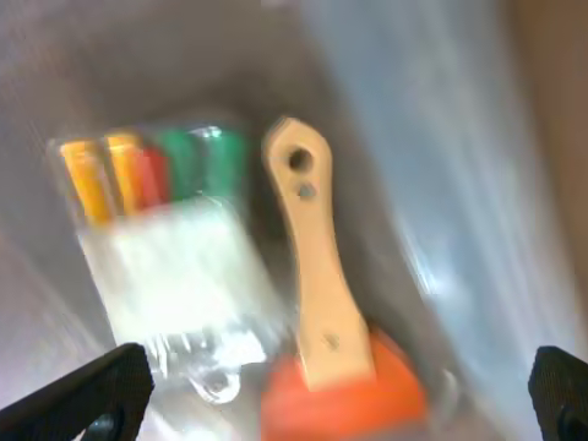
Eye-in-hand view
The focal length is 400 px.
How much left-right adjustment before the fingers are lined up with the wooden-handled scraper near (x=312, y=282)? A rough figure will do. Left: 1cm
How far should I advance the hand so its fingertips are level with the wooden-handled scraper near (x=312, y=282)? A rough figure will do. 7cm
